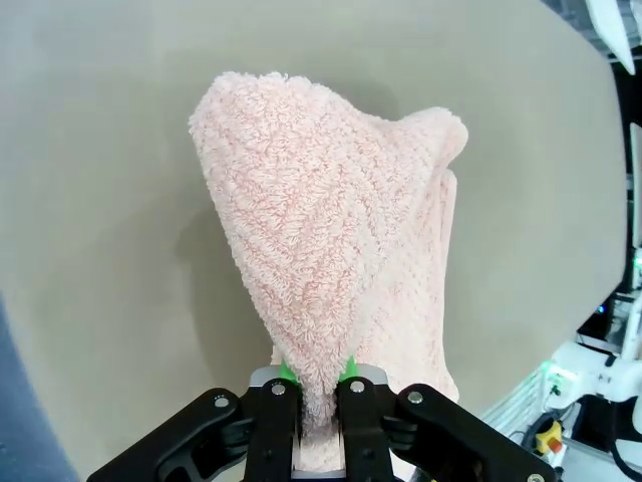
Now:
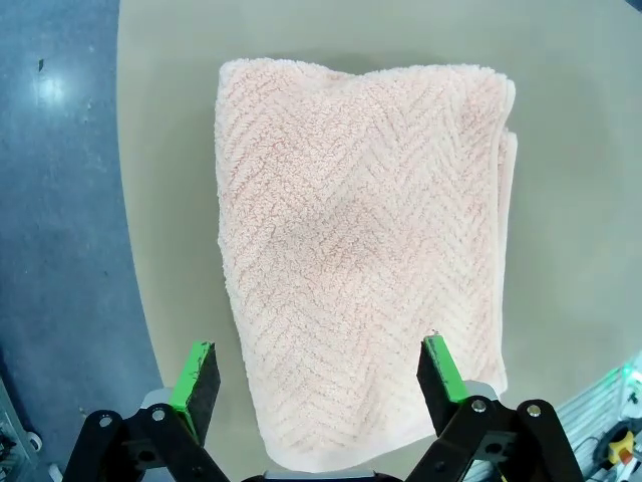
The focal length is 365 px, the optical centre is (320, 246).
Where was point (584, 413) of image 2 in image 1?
[507, 409]
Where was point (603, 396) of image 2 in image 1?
[524, 391]
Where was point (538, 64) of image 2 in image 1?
[451, 69]
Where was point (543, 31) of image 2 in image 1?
[459, 34]
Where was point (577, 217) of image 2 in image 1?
[490, 227]
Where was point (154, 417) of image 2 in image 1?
on the gripper
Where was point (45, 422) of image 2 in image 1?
out of view
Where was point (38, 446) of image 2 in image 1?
out of view
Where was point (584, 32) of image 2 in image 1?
[502, 35]
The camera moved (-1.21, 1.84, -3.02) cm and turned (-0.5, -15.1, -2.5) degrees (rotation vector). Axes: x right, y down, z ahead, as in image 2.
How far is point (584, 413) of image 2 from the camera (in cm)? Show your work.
Same point in image 1: (507, 409)
Lens distortion: too large to triangulate
Depth: about 63.0 cm
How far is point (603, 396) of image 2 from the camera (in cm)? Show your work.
Same point in image 1: (524, 391)
Lens distortion: too large to triangulate
Depth: about 64.4 cm
